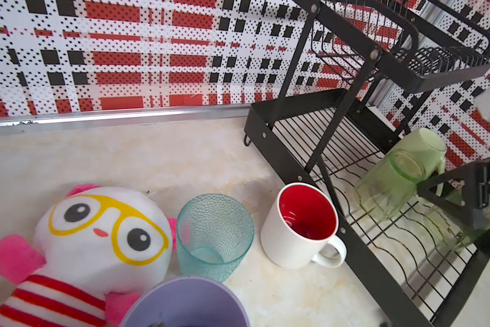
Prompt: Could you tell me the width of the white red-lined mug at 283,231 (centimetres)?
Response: Around 9.8 centimetres, I'd say.

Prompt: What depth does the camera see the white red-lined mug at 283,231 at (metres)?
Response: The white red-lined mug at 283,231 sits about 0.325 metres away.

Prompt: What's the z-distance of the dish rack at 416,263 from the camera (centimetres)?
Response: Close to 45.0 centimetres.

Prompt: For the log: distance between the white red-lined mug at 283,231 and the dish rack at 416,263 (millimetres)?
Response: About 269 millimetres, straight-line.

